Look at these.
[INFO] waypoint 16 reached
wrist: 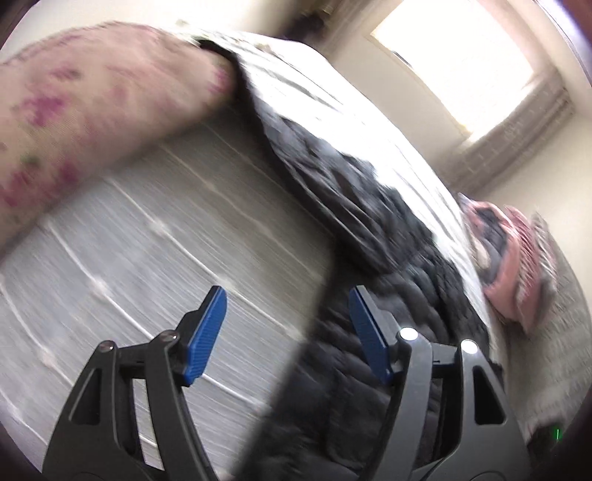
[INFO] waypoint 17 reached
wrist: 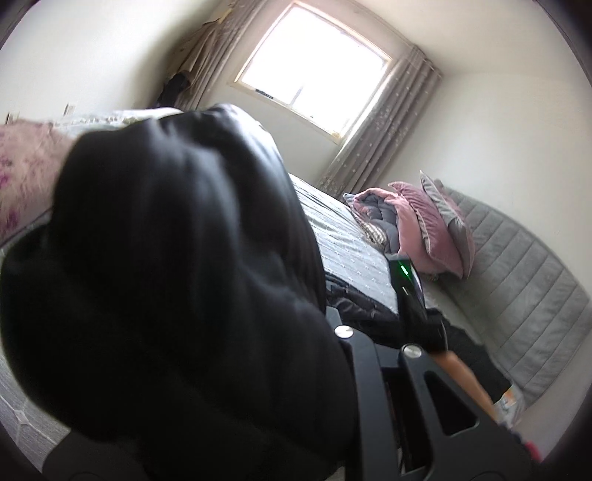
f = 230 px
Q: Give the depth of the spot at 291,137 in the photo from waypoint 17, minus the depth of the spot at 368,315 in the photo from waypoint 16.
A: 90.7 inches.
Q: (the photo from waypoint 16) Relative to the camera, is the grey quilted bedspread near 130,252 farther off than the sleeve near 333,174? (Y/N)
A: N.
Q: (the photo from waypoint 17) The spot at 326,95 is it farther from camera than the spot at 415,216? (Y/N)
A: Y.
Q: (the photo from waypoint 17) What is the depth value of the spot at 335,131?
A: Approximately 98.7 inches.
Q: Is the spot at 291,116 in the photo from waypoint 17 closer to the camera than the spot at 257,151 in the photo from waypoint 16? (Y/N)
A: N.
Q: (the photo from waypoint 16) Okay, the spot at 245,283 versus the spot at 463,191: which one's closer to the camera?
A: The spot at 245,283.
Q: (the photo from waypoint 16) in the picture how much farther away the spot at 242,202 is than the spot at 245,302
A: Approximately 2.1 inches.
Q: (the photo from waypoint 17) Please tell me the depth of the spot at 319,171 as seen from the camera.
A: Approximately 102.6 inches.
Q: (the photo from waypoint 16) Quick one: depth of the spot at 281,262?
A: Approximately 8.8 inches.
